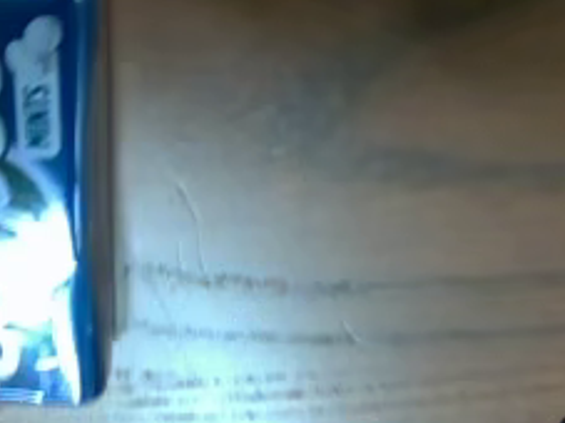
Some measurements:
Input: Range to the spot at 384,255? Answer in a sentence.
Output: Judging by eye, the spot at 384,255 is 16.4 cm from the camera.
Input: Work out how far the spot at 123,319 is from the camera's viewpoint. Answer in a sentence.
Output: From where the picture was taken, the spot at 123,319 is about 16.4 cm away.
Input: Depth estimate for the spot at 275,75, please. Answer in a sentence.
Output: The spot at 275,75 has a depth from the camera of 15.1 cm.
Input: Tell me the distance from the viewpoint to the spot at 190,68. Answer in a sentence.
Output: The z-distance from the camera to the spot at 190,68 is 14.9 cm.
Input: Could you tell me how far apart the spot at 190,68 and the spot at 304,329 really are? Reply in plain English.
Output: Straight-line distance, the spot at 190,68 to the spot at 304,329: 5.8 cm.
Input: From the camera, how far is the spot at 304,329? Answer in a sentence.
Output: The spot at 304,329 appears at a camera distance of 16.8 cm.
